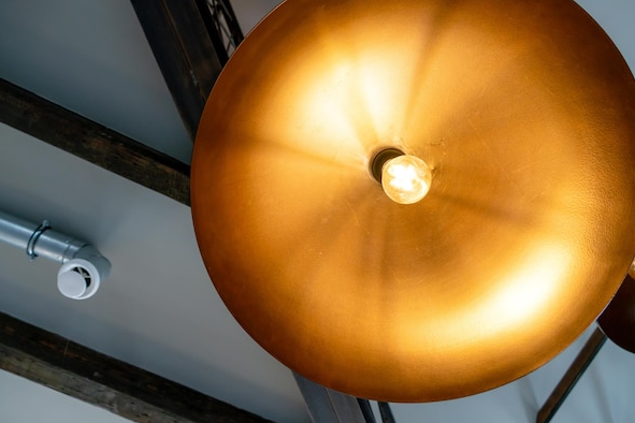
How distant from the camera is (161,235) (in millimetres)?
3308

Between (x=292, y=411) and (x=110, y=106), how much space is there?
2274 millimetres

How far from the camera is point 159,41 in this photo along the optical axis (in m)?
2.29

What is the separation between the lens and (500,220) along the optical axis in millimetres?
880

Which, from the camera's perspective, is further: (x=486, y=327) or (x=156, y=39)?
(x=156, y=39)

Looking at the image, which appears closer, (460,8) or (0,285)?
(460,8)

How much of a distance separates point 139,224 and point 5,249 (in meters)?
0.88

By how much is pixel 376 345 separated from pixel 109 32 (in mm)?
2371

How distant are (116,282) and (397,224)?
2.96 metres

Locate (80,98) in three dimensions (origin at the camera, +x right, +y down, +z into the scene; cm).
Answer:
(-121, -58, 291)

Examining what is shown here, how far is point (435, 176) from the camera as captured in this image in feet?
2.92

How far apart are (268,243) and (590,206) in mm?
494

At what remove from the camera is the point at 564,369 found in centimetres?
413

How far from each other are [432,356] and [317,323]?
196 mm

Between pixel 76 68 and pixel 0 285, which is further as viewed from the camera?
pixel 0 285

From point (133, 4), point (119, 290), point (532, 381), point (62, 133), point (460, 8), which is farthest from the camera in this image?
point (532, 381)

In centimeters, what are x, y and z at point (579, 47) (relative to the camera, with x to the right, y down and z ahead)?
(37, -23, 79)

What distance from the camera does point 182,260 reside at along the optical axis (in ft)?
11.1

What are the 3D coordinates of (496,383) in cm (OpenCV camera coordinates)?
(29, 28, 92)

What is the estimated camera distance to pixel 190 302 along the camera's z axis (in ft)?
11.6

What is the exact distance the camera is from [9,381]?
3.83m

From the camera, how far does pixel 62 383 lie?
11.0ft

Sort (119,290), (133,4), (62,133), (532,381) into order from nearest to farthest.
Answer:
(133,4), (62,133), (119,290), (532,381)
